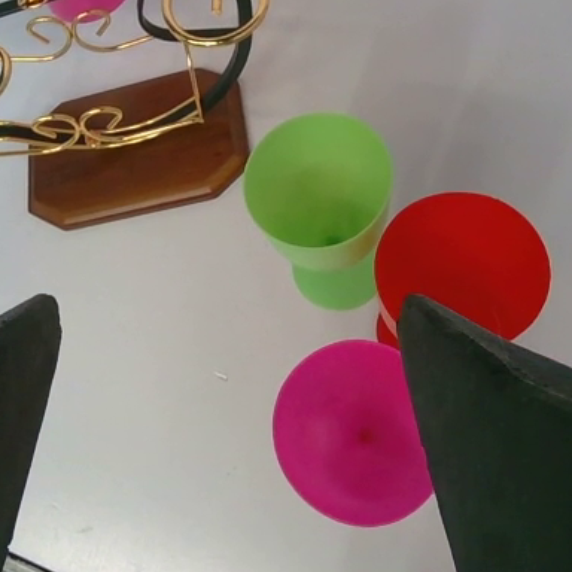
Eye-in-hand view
If you nudge a selection box from the red cup near (x=459, y=249) to the green cup near (x=316, y=182) on this image using arrow keys, do you press right or left?

left

In the camera's view, shifting the gripper which way, left or right, would widen the sideways gap to the green cup near (x=316, y=182)?

left

Moving sideways, through which edge could the red cup near (x=459, y=249) leave the frame after the shorter trip: left or right?

right

